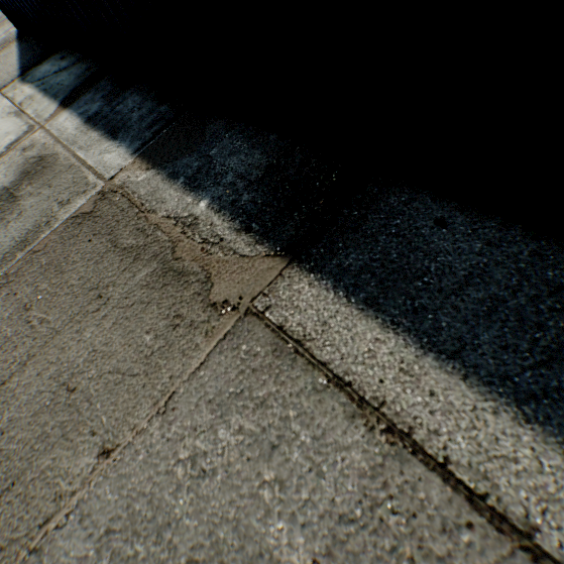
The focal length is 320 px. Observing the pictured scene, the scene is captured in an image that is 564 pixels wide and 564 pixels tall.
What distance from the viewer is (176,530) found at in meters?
1.42

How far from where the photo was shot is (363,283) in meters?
1.70

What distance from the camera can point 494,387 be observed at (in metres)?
1.32

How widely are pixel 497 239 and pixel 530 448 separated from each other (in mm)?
923

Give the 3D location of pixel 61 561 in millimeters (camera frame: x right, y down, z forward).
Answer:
(-991, 1251, 1494)

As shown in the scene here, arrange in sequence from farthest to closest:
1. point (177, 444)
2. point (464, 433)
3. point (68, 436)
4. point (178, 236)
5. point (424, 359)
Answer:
point (178, 236) → point (68, 436) → point (177, 444) → point (424, 359) → point (464, 433)

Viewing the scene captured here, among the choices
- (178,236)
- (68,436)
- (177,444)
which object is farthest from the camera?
(178,236)

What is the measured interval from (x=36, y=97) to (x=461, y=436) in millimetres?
5915

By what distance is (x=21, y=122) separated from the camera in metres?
4.02

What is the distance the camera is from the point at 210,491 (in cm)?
145

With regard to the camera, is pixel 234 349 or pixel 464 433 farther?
pixel 234 349

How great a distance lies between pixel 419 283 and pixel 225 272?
3.60 ft

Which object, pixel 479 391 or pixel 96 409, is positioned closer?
pixel 479 391

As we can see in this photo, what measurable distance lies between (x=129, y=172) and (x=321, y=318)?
2235mm

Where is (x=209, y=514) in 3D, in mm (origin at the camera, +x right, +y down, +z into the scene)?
(-309, 985, 1411)

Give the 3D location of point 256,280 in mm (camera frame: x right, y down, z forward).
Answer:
(-148, -8, 1892)

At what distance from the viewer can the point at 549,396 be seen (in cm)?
126

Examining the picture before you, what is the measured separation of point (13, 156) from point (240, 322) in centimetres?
374

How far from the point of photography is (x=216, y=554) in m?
1.34

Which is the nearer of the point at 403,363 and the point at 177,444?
the point at 403,363

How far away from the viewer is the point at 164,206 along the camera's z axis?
2447 millimetres

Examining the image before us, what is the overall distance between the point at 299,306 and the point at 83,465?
1.36m

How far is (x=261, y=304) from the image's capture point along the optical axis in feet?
5.94
